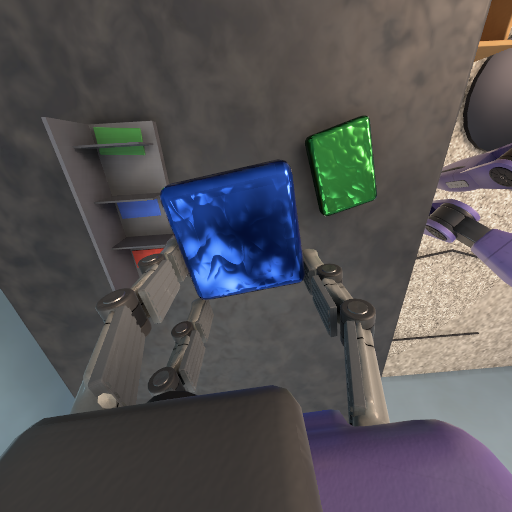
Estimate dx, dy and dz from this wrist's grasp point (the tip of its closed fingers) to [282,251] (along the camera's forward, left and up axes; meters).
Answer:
(-0.019, -0.021, 0.022)

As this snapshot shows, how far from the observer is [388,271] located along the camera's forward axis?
0.389 metres

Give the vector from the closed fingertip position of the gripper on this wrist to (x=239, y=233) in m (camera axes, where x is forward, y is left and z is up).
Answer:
(-0.025, 0.005, 0.032)

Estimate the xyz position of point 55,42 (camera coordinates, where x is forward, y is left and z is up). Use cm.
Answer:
(23.8, 21.9, 23.3)

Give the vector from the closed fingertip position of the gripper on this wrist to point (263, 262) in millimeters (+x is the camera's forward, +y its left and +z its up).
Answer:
(-16, -9, 15)

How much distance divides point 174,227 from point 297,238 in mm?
73

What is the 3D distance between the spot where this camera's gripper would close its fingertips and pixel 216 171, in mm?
209

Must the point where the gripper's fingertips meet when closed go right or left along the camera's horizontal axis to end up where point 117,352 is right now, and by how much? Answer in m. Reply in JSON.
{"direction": "left", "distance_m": 0.039}

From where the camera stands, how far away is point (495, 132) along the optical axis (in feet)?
3.027

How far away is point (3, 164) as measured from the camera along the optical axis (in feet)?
0.937

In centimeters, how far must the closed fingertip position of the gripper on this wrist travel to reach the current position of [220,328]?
30.6

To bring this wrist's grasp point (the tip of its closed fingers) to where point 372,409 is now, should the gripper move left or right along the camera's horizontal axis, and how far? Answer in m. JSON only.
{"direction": "right", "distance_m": 0.039}

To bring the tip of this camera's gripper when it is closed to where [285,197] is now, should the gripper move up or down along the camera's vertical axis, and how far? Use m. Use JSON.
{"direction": "up", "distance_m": 0.051}

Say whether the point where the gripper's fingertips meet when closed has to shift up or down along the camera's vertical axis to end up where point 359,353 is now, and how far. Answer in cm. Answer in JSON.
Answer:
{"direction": "down", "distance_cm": 1.7}

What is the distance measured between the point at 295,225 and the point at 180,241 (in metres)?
0.069

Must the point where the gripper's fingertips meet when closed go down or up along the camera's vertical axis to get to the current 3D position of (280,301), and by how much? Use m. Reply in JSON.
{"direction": "down", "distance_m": 0.065}

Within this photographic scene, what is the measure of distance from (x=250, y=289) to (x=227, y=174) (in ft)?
0.241

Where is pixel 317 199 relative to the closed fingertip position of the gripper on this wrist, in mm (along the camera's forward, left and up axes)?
(163, -94, 101)

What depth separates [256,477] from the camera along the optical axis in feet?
0.055

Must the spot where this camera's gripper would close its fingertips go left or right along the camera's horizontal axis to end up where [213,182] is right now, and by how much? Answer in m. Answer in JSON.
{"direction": "left", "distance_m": 0.019}
